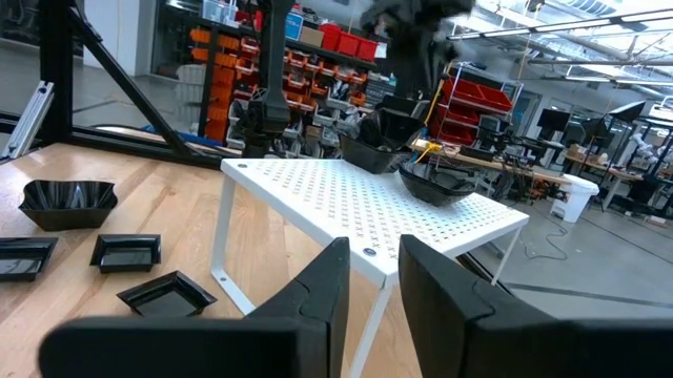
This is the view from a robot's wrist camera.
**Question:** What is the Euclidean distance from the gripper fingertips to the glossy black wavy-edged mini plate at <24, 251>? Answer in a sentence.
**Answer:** Distance from the claw tips to the glossy black wavy-edged mini plate at <24, 251> is estimated at 38.7 cm.

